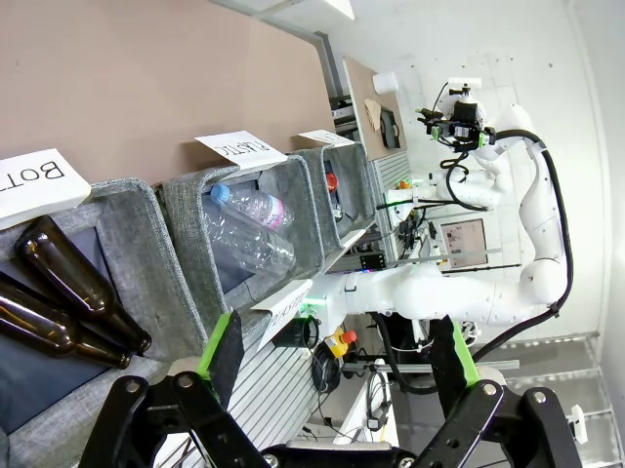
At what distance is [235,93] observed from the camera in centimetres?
59.3

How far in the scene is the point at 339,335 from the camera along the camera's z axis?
1.041m

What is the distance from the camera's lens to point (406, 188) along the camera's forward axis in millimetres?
2035

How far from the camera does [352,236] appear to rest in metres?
0.825

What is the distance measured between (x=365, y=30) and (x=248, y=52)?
266.0cm

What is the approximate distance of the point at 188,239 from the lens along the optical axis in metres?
0.396

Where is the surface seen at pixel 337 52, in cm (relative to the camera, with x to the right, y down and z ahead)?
(16.3, -183.5, 288.9)

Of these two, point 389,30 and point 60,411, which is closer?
point 60,411

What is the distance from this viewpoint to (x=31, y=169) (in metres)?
0.245

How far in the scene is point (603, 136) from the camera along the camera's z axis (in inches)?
86.17

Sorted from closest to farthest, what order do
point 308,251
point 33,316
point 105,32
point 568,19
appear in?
point 33,316 → point 105,32 → point 308,251 → point 568,19

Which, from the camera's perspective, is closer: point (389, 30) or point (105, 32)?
point (105, 32)

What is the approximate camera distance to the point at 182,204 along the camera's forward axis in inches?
15.48

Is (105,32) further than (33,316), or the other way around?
(105,32)

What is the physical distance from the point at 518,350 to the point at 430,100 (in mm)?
2477

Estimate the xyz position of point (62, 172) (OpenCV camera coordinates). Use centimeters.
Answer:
(-24.0, -7.4, 26.2)

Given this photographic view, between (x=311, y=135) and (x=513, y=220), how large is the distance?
2651mm

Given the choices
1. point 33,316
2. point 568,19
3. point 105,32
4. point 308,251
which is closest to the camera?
point 33,316

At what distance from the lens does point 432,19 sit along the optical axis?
8.066ft

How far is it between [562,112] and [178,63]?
119.34 inches

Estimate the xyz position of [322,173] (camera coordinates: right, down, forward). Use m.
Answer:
(0.006, -0.149, 0.655)

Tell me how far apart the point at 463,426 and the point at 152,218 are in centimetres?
33.8

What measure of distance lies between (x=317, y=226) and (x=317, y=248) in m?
0.040
